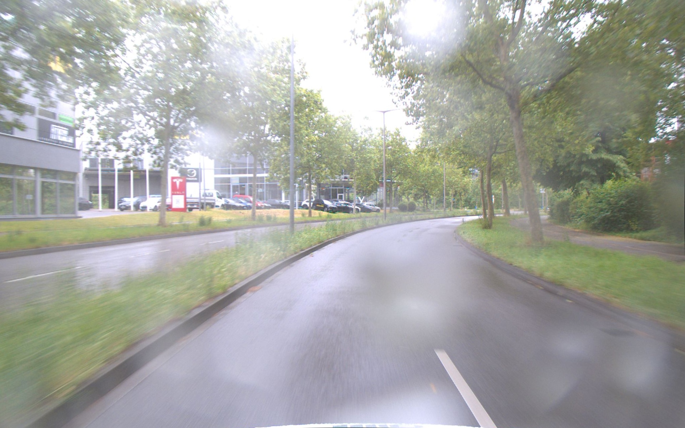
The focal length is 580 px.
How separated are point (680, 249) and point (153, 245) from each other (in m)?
19.8

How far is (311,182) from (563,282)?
50.7 meters

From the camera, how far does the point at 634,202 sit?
29824 millimetres

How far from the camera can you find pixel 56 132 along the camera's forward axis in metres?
38.5

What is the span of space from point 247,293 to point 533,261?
27.3ft

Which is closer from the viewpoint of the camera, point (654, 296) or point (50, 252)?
point (654, 296)

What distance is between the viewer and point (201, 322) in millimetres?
7545

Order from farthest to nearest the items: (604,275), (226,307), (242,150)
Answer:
(242,150)
(604,275)
(226,307)

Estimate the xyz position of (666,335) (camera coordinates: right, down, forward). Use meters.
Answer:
(4.11, 1.54, 7.43)

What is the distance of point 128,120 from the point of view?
2826 centimetres

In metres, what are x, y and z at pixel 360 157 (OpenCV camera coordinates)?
(1.59, -6.47, 73.49)

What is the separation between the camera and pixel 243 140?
42.7 metres

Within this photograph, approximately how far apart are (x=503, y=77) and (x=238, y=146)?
25313 millimetres

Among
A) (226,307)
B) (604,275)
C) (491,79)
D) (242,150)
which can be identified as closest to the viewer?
(226,307)

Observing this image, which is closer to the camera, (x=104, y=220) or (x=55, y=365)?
(x=55, y=365)

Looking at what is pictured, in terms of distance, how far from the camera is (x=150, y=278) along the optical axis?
9.27 metres

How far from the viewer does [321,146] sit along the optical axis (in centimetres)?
5815

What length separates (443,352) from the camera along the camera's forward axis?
6.48m

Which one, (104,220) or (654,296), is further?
(104,220)

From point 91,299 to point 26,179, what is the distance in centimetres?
3281

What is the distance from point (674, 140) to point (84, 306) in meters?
28.1

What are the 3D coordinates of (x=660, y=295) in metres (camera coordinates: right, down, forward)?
(5.05, 1.30, 9.30)

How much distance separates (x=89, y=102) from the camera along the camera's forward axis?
32.2 m
